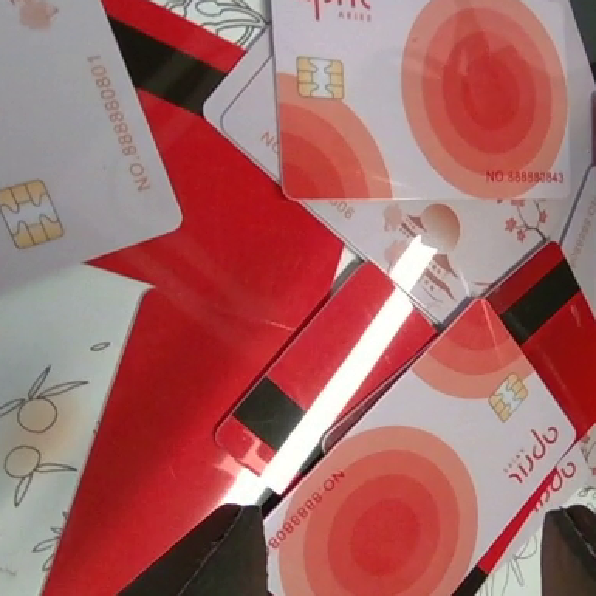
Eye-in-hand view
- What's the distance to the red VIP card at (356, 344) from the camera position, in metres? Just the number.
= 0.16
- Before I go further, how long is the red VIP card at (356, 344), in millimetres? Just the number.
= 55
